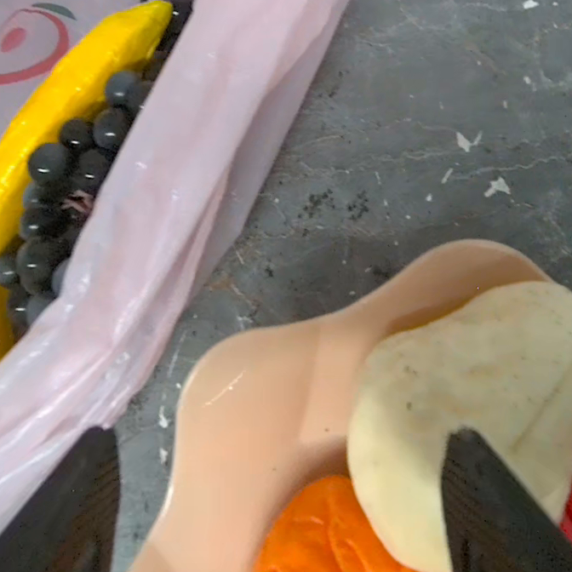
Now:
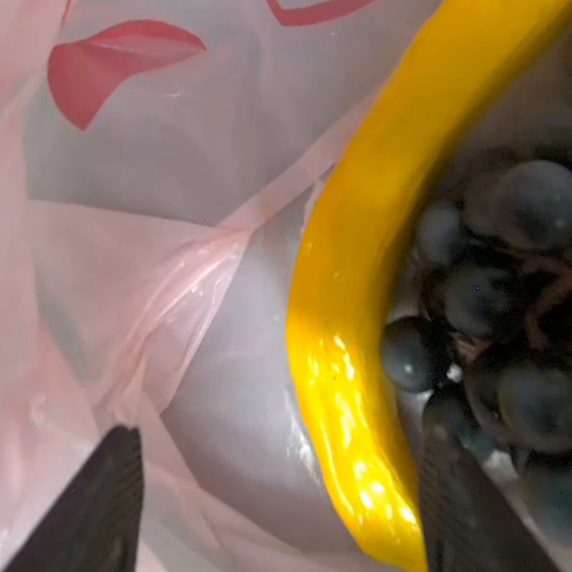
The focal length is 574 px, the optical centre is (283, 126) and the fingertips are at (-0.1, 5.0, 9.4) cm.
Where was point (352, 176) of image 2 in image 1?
out of view
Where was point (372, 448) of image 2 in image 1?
out of view
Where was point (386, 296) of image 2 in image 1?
[2, 234]
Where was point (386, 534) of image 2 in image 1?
out of view
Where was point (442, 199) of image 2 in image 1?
[33, 174]
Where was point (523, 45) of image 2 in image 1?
[77, 96]
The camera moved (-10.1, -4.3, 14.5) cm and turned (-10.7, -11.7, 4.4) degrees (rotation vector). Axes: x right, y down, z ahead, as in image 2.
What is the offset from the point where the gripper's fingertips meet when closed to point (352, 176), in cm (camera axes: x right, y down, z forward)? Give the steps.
Same point in image 1: out of view, so can't triangulate
Depth ≈ 15.6 cm
Right of the camera = (x - centre x) * depth / focal length = (352 - 283) * 15.6 / 574 = 1.9 cm
Down from the camera = (y - centre y) * depth / focal length = (176 - 126) * 15.6 / 574 = 1.4 cm
Offset = (right, down, depth) - fingertips = (1.9, 1.4, 15.6) - (-0.1, 5.0, 9.4) = (2.0, -3.6, 6.2) cm
Would the fingertips close on that exact spot? no
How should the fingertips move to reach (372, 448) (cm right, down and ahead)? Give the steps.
Same point in image 1: out of view, so can't triangulate
Depth ≈ 15.3 cm
Right of the camera ≈ 2.4 cm
Down from the camera ≈ 8.0 cm
Offset = (right, down, depth) - fingertips = (2.4, 8.0, 15.3) - (-0.1, 5.0, 9.4) = (2.5, 3.0, 5.9) cm
Would the fingertips close on that exact spot? no
